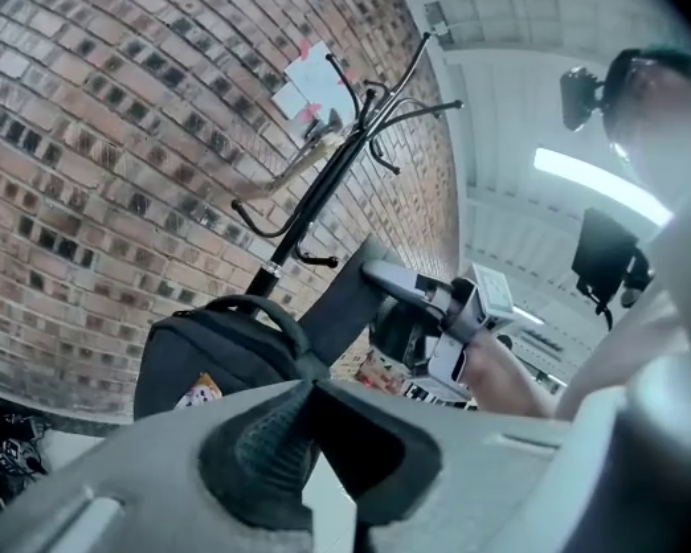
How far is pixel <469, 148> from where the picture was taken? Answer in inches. Roughly 72.0 inches.
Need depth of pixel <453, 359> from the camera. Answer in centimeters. Roughly 19.0 centimeters.
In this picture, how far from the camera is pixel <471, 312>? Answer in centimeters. Roughly 19.1 centimeters.
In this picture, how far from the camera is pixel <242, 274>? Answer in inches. Roughly 23.7 inches.
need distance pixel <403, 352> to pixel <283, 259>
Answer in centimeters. Roughly 30.4 centimeters.
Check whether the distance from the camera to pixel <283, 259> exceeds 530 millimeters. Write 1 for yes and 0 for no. 0
